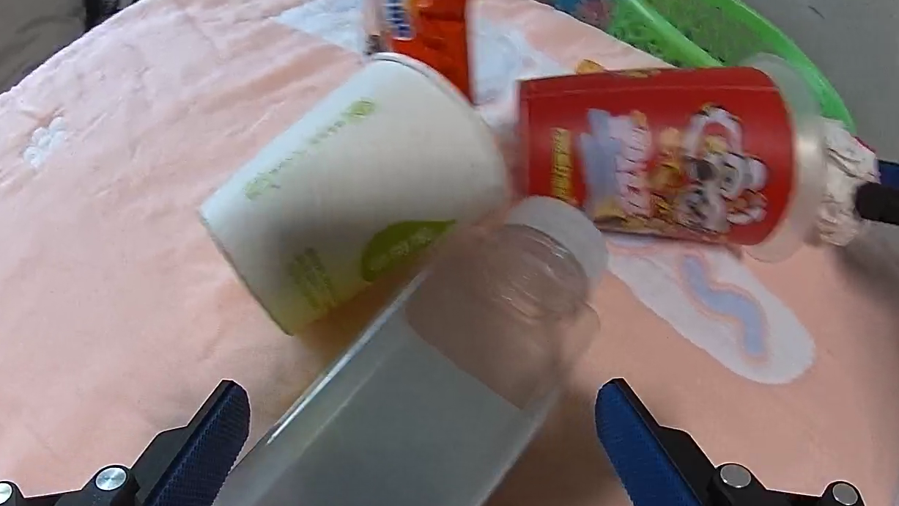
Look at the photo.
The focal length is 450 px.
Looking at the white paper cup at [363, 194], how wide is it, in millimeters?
~55 mm

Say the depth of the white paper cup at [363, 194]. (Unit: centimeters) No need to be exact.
~12 cm

